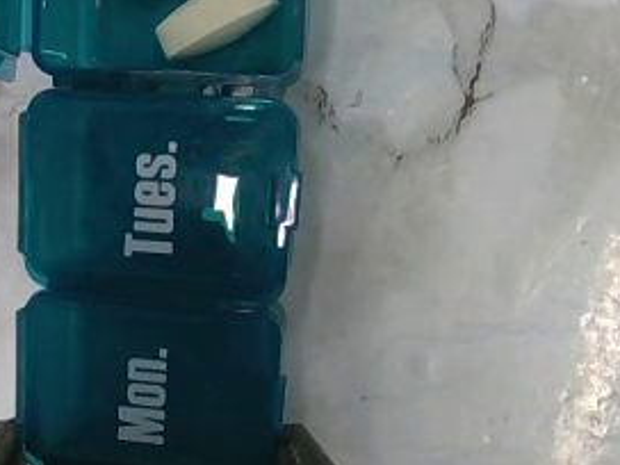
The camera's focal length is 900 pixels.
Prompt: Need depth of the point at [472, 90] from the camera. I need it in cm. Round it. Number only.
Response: 14

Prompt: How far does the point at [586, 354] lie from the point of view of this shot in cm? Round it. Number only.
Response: 15

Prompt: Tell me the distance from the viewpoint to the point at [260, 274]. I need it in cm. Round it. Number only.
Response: 12

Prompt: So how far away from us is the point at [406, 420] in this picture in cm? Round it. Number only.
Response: 15

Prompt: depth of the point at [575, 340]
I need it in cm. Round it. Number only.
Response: 15

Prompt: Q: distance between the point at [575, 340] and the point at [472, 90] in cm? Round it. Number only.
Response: 4

